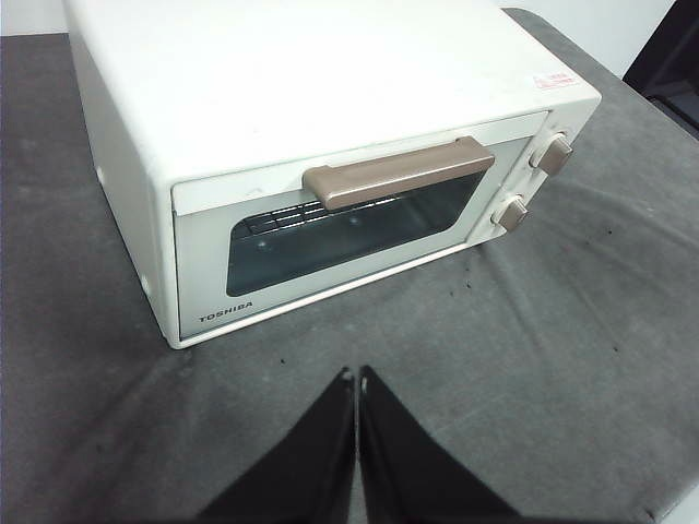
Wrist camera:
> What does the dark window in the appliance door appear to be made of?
Glass
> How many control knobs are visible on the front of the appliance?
There are two control knobs visible on the front.
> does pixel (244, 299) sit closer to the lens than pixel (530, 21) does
yes
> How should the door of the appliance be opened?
Pull the handle gently.
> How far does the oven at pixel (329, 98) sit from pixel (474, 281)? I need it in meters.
0.287
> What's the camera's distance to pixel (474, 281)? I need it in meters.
0.528
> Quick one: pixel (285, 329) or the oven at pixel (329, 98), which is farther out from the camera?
pixel (285, 329)
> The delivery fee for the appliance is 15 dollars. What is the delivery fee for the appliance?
15 dollars
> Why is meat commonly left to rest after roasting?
Resting allows the juices to redistribute, so that the meat remains moist when it is cut.
